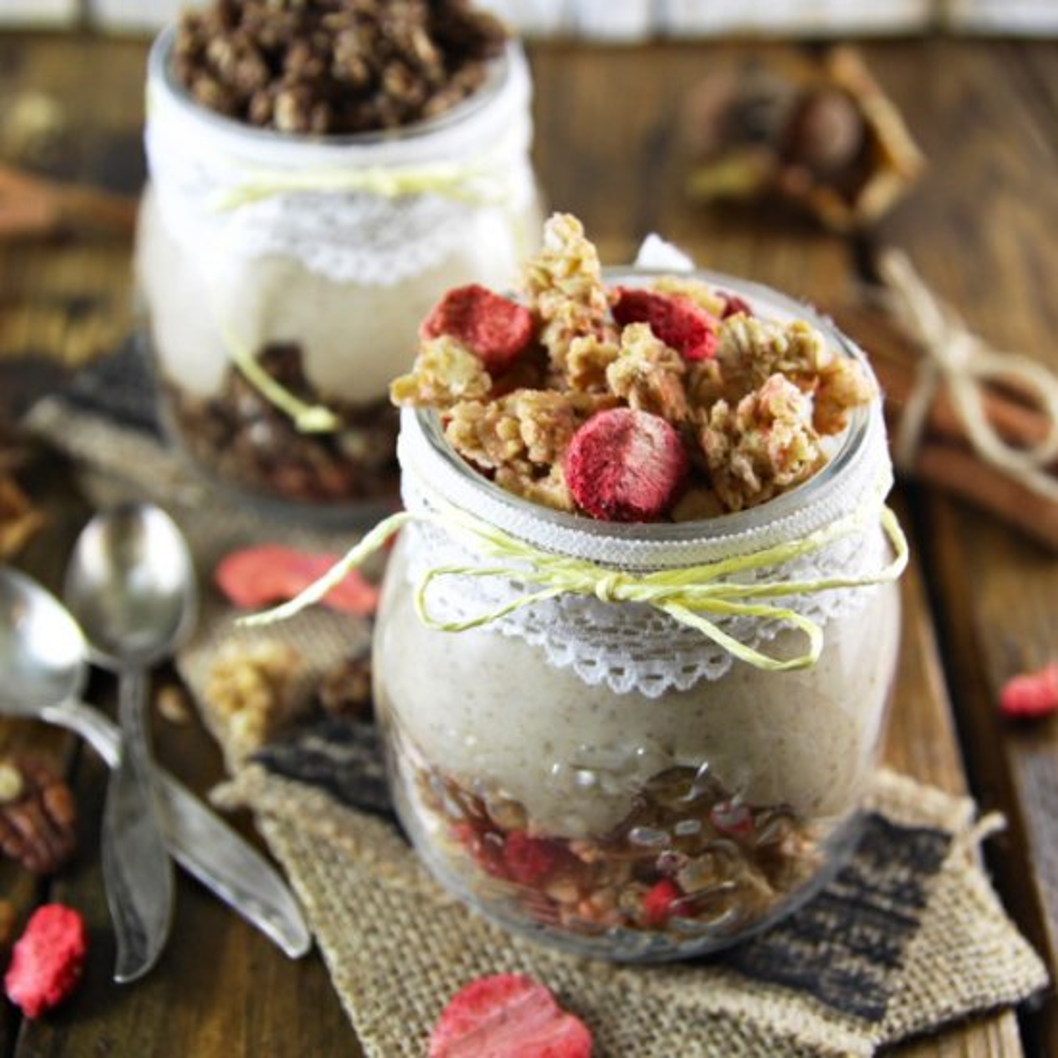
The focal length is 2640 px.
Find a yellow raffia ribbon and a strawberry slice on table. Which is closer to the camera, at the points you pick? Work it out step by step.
Yellow raffia ribbon: pixel (610, 583), depth: about 39.3 cm
Strawberry slice on table: pixel (289, 579), depth: about 54.1 cm
Comparison: 39.3 < 54.1
Closer to the camera: yellow raffia ribbon
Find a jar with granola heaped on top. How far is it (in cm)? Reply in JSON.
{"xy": [635, 695], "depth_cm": 41.1}
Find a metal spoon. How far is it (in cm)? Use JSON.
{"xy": [125, 643], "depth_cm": 51.7}
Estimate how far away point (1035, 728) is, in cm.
51.1
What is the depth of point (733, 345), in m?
0.415
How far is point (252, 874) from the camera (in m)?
0.470
